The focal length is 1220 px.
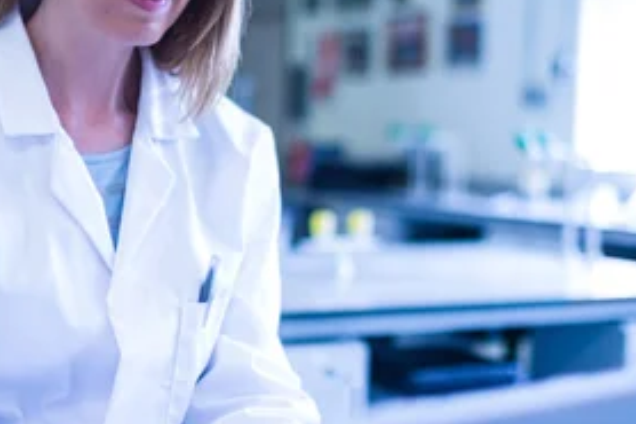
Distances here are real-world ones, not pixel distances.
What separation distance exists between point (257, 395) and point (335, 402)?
4.07 feet

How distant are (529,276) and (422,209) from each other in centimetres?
289

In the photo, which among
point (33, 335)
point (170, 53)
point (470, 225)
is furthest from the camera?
point (470, 225)

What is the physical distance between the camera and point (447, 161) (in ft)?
23.9

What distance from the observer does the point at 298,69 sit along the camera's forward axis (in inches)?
365

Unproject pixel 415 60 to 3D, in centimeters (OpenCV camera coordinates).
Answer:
(61, -95, 778)

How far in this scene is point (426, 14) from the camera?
7.69 meters

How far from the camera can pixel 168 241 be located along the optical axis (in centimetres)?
145

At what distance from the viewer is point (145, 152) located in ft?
4.88

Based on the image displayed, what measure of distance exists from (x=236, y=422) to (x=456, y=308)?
59.1 inches

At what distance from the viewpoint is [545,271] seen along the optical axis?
3519 millimetres

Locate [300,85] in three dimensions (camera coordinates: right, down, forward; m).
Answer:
(-0.13, -0.94, 9.21)

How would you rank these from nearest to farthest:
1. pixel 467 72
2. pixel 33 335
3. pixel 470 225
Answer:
pixel 33 335 < pixel 470 225 < pixel 467 72

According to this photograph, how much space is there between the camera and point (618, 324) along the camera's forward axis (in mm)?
3166

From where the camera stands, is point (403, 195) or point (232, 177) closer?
point (232, 177)

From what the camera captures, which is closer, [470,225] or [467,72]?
[470,225]

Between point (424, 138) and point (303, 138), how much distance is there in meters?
2.26

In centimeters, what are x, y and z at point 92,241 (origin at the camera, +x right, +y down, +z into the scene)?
(-26, 3, 139)

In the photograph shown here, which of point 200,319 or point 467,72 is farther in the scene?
point 467,72

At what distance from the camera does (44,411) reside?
1363 millimetres

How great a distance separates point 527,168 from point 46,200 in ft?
18.3

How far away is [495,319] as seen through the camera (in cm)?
291

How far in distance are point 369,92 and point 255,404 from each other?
6.97 m
